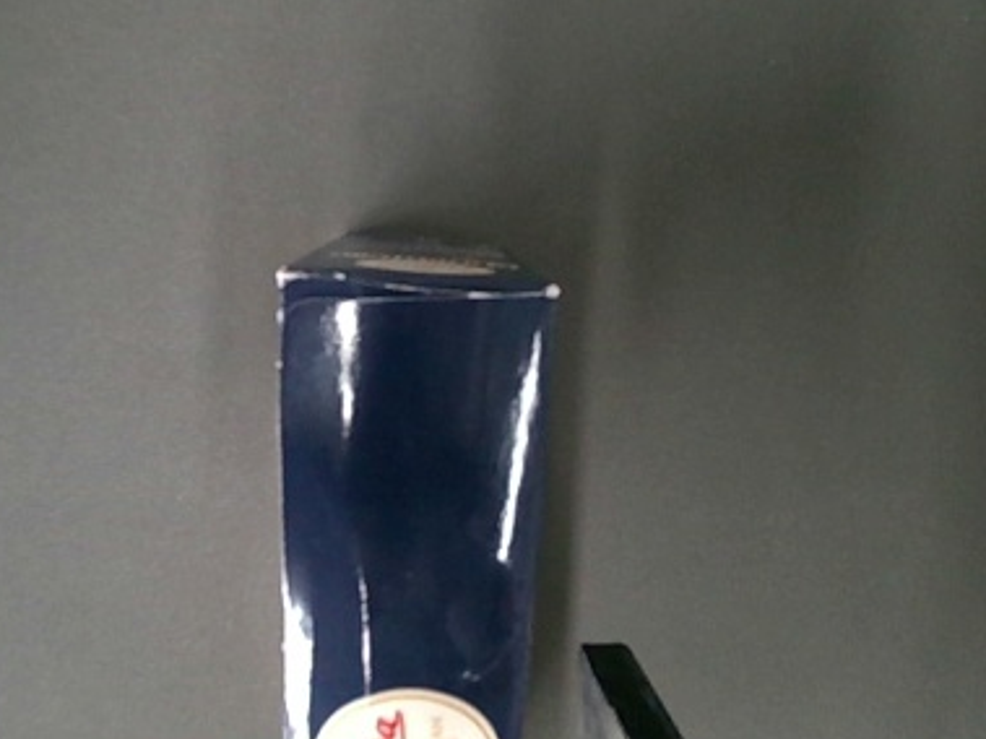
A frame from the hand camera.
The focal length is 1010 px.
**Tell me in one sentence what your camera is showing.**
A glossy dark blue box with a cream label, partly cut off at the bottom, lies on a plain grey surface near a dark gripper tip.

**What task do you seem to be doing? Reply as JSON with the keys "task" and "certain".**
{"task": "possibly approaching or picking up a dark blue box", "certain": false}

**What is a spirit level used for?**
It is used to check whether a surface is perfectly horizontal or vertical.

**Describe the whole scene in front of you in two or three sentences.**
A shiny navy blue box extends up from the bottom edge of the view, with bright reflections along its sides and part of a cream label with red lettering. A dark, angled tip, probably part of my gripper, shows at the bottom to the right of the box. The rest of the view is a plain grey surface with soft shadows.

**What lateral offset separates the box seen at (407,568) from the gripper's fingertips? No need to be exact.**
2 centimeters right

